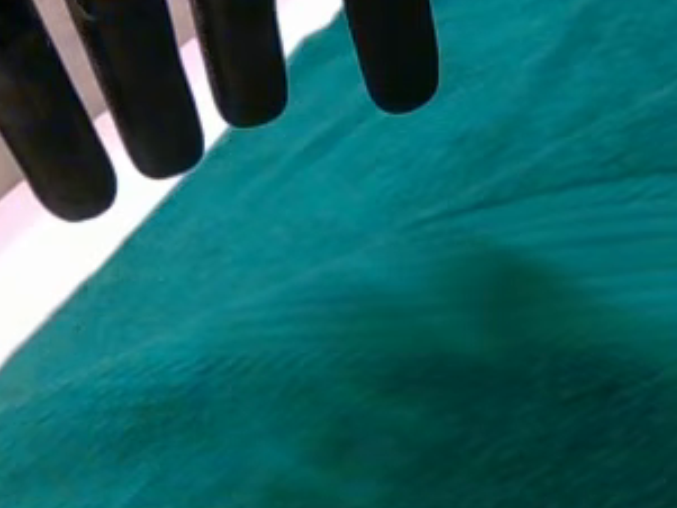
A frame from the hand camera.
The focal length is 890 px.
In this image, the depth of the surface at <291, 10> is roughly 65.8 centimetres.
The camera depth at the surface at <334, 239> is 31.1 centimetres.
Measured from the camera, the surface at <113, 291> is 38.7 centimetres away.
The z-distance from the camera to the surface at <59, 279> is 45.1 centimetres.
